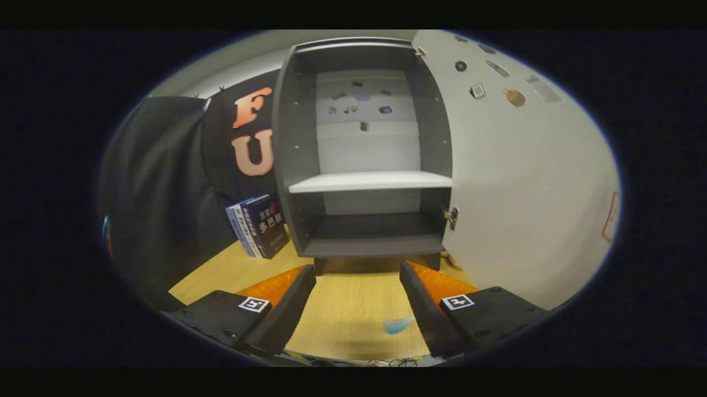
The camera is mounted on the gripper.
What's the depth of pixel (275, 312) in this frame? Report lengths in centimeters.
Pixel (275, 312) sits 6.8 cm from the camera.

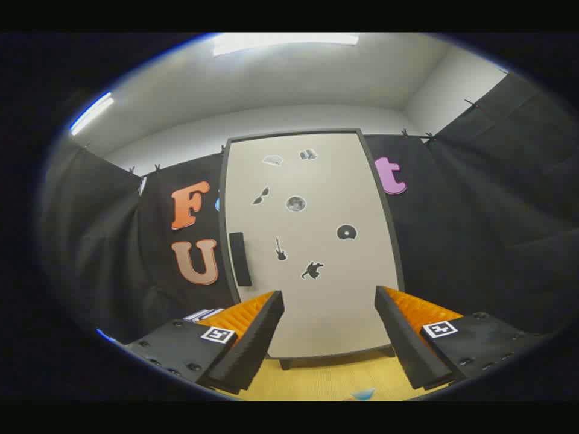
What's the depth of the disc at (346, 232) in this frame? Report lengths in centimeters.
The disc at (346, 232) sits 41.8 cm from the camera.

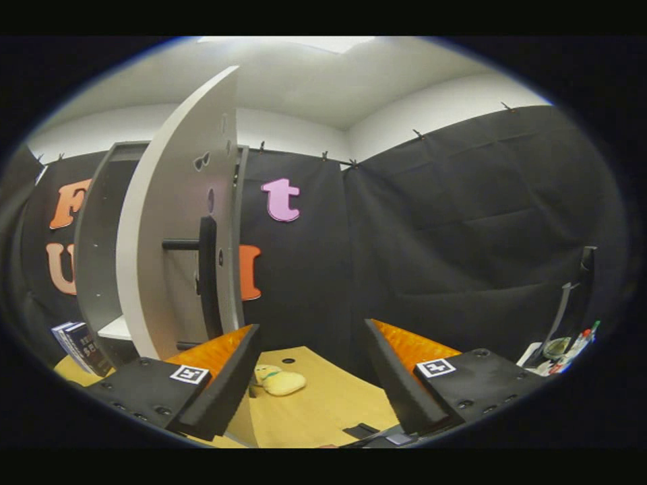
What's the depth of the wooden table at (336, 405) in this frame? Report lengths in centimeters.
The wooden table at (336, 405) sits 47.6 cm from the camera.

